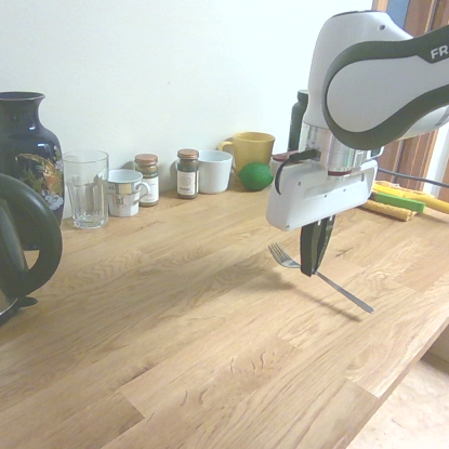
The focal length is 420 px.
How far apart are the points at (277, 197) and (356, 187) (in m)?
0.152
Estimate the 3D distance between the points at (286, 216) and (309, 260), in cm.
12.6
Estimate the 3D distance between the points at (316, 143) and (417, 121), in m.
0.150
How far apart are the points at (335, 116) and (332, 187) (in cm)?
17.6
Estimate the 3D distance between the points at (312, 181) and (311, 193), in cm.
1.9
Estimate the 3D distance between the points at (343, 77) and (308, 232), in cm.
25.3
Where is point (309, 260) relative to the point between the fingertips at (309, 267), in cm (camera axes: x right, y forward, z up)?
-0.4, -2.0, 1.3
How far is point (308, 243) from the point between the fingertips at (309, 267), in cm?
5.0
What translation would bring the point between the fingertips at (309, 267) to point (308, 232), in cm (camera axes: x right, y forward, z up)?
-1.1, -4.1, 5.5
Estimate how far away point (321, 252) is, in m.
0.624
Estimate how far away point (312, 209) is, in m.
0.553
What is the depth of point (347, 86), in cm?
39.0
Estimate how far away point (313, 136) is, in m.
0.529
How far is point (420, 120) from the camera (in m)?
0.397
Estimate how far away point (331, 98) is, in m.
0.407
